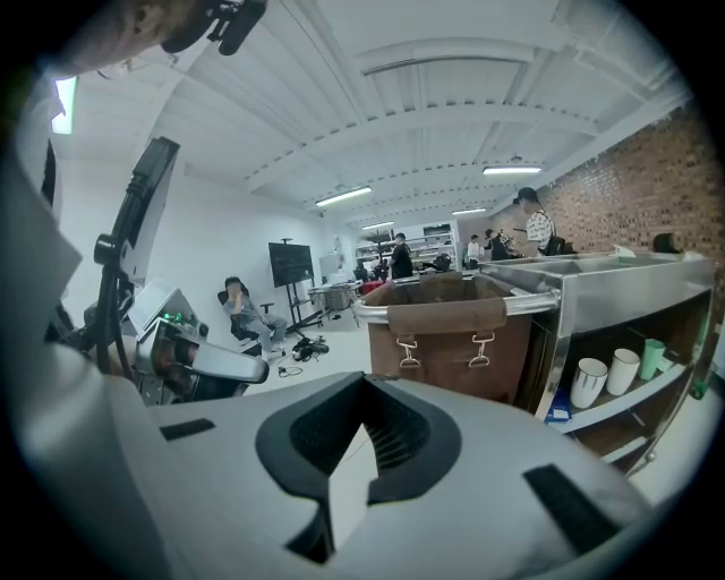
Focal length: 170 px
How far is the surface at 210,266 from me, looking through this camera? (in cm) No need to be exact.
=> 207
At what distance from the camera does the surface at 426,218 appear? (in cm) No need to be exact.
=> 459
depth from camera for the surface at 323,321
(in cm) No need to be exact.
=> 385
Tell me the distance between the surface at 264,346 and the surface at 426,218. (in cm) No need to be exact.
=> 499
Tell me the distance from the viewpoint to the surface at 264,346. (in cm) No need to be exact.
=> 226
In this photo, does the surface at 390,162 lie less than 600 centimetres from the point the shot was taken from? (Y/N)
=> Y.
